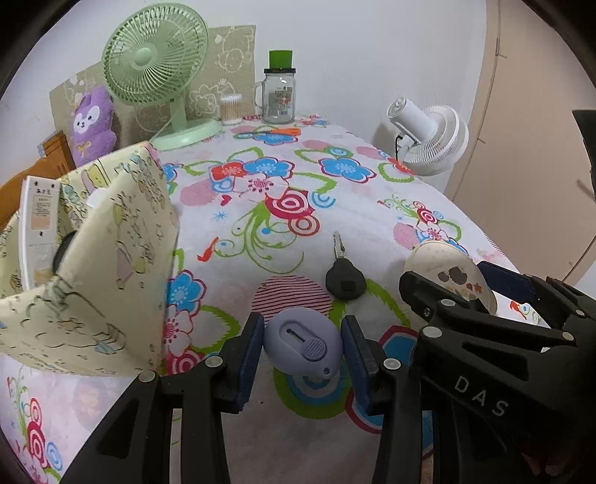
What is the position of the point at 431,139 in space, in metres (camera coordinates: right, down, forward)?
(0.420, -0.390, 0.572)

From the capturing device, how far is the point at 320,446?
3.81 inches

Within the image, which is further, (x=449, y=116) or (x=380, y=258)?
(x=449, y=116)

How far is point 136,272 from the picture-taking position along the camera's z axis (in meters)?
0.108

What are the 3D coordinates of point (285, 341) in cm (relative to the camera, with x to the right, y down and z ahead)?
(-0.7, 4.1, 11.1)

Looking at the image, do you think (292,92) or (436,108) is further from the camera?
(436,108)

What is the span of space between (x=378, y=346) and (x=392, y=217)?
0.608ft

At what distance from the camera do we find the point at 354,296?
0.164 metres

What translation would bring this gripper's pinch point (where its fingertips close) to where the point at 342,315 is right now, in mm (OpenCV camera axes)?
(30, 4, 26)

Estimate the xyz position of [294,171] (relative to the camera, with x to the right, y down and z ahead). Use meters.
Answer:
(-0.008, -0.122, 0.295)

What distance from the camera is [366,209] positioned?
0.797ft

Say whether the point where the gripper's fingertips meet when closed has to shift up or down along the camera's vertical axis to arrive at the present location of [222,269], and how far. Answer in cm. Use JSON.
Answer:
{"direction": "up", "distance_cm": 2.7}

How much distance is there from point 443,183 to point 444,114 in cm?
63.9

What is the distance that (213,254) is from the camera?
0.620 feet

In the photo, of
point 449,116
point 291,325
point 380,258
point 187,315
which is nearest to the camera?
point 291,325

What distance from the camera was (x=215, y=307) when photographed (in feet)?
0.510

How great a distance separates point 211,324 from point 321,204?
0.166 metres

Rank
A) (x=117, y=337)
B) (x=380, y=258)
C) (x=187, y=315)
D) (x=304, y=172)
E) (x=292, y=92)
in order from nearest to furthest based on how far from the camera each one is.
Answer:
(x=117, y=337) < (x=187, y=315) < (x=380, y=258) < (x=304, y=172) < (x=292, y=92)

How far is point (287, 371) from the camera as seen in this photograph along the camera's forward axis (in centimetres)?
10.7

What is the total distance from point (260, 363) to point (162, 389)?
0.075 metres

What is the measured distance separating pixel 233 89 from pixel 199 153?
0.958ft

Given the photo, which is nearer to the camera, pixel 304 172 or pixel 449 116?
pixel 304 172

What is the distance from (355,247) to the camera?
0.203m

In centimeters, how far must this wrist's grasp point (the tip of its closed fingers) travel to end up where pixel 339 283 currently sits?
5.2

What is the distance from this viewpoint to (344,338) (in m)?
0.110

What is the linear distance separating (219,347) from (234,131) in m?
0.458

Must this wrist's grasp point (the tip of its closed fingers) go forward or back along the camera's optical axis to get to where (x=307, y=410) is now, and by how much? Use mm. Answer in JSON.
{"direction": "back", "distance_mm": 18}
